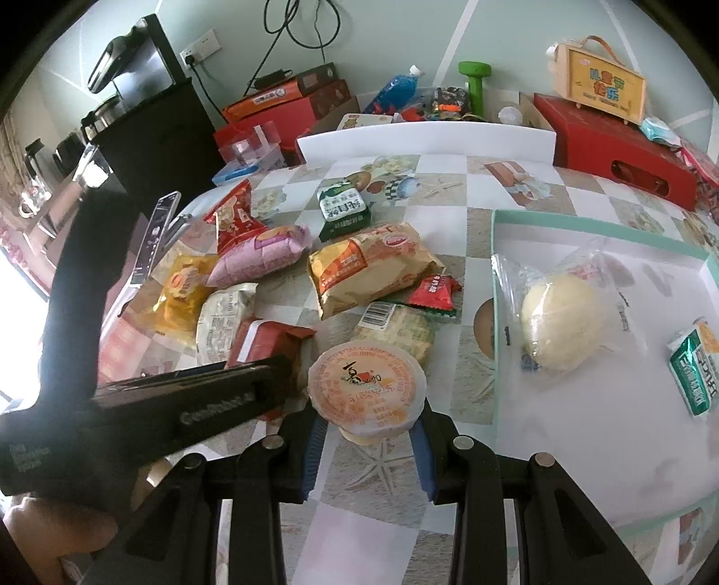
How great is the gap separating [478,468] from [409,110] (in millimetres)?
590

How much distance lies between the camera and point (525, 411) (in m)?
0.14

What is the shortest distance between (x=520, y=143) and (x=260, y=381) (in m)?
0.41

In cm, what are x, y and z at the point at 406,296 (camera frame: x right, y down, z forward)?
(3.0, -1.5, 19.8)

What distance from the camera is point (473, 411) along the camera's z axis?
0.485 feet

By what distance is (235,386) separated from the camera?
9.4 centimetres

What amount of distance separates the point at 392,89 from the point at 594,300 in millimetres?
587

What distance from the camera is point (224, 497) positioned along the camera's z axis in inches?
2.53

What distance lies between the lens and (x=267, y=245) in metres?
0.22

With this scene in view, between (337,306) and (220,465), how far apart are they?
123mm

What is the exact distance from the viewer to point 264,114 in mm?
459

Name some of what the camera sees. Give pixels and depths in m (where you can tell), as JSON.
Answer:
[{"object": "green-white packet", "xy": [694, 373]}, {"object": "wrapped bun", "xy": [561, 322], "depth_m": 0.122}, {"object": "teal-rimmed tray", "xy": [494, 288], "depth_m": 0.155}, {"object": "jelly cup", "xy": [366, 383], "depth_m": 0.107}]

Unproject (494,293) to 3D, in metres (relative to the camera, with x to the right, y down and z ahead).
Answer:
(0.079, -0.015, 0.153)

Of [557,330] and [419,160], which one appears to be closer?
[557,330]

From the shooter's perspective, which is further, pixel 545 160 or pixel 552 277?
pixel 545 160

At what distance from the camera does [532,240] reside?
200 mm

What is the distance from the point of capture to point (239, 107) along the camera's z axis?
45.9cm

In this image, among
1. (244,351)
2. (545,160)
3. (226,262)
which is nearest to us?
(244,351)
